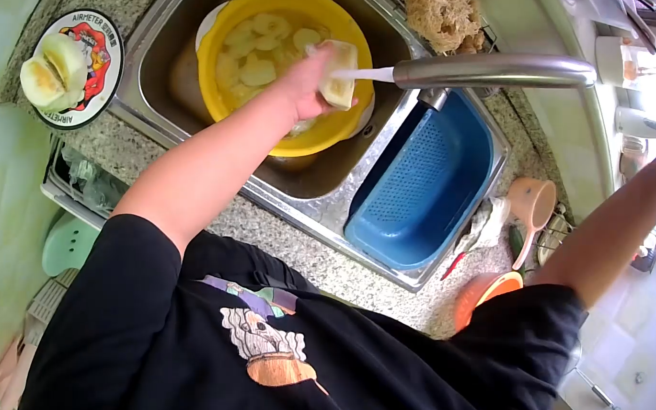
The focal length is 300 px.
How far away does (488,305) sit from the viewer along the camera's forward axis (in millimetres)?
308

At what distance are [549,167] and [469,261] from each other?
37.5 cm

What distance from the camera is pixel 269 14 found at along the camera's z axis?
18.20 inches

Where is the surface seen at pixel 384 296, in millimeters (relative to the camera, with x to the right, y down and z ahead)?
(129, 201, 620)

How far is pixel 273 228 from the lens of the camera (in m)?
0.485

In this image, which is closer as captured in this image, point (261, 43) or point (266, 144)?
point (266, 144)

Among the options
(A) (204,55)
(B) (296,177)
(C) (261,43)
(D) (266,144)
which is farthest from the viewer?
(B) (296,177)

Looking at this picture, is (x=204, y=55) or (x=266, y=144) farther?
(x=204, y=55)

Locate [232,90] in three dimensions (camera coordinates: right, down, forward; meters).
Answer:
(-0.170, -0.208, 0.483)

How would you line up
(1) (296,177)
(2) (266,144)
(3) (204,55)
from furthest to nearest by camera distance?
(1) (296,177), (3) (204,55), (2) (266,144)

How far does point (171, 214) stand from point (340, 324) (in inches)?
7.31

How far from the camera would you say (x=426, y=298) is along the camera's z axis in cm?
66.6

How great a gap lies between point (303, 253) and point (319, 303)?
24.6 centimetres

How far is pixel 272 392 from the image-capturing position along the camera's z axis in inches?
6.58

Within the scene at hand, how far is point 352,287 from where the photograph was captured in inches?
22.87

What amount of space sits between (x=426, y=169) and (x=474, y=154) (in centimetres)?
12.3

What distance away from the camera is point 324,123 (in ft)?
1.823

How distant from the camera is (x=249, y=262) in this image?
0.392m

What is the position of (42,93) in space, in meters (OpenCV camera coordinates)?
(-0.387, -0.152, 0.236)

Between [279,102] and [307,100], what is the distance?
46mm

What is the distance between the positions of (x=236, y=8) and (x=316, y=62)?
8.04 inches

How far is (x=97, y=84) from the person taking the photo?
308 mm
